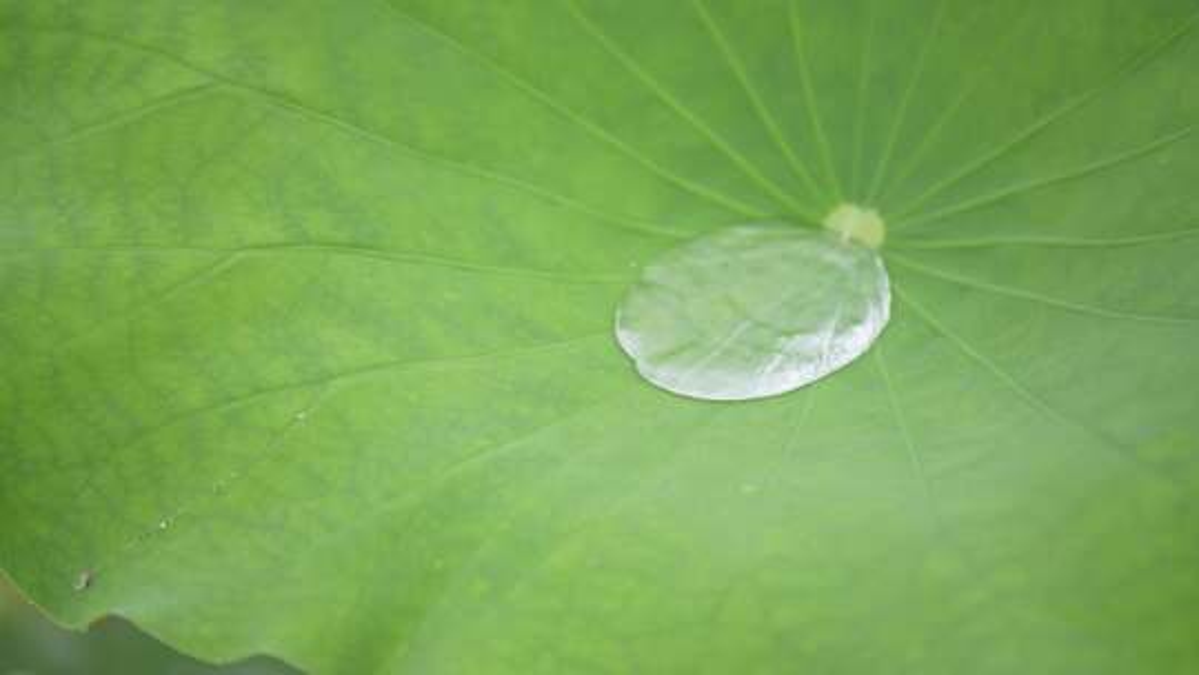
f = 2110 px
**What's the end-to-end length of the small water bead at column 758, row 307? Report lengths in mm. Leave out the unit.**
52

**depth from camera for the small water bead at column 758, row 307
Report lengths in mm. Leave out the unit.**
402

